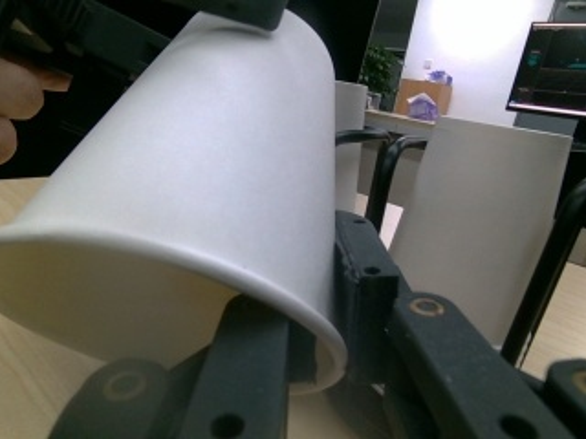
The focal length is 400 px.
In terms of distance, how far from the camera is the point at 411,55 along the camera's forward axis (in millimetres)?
2969

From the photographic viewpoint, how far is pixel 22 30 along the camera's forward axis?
0.13m

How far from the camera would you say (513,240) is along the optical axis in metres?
0.16

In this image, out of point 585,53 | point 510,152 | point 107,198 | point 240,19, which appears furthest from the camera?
point 585,53

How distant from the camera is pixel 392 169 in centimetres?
17.6

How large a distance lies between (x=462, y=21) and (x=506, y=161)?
3.11 m

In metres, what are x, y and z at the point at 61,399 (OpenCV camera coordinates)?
(-0.103, 0.080, 0.174)

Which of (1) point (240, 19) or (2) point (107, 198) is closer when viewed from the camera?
(2) point (107, 198)

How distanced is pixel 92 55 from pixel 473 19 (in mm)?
3137

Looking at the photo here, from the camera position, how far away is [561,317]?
0.33m

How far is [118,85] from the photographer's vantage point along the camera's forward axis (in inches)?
6.33

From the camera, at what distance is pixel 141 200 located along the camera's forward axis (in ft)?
0.20

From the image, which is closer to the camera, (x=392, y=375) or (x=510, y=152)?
(x=392, y=375)

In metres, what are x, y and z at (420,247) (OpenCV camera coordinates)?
(0.055, 0.012, 0.175)

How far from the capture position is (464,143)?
0.522 feet

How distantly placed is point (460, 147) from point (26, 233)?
0.15 m

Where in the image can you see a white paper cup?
(174, 192)

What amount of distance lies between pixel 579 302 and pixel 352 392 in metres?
0.29
